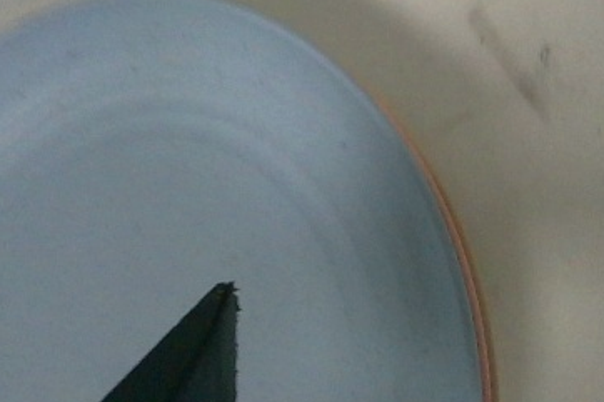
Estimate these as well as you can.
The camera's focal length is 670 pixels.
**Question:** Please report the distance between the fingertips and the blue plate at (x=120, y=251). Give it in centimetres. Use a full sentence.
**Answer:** Distance from the claw tips to the blue plate at (x=120, y=251) is estimated at 15.1 cm.

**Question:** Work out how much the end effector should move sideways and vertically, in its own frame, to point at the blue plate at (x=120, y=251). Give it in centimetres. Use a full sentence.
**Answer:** The sideways and vertical offset from the gripper's axis to the blue plate at (x=120, y=251) is 9.1 cm to the left and 7.3 cm down.

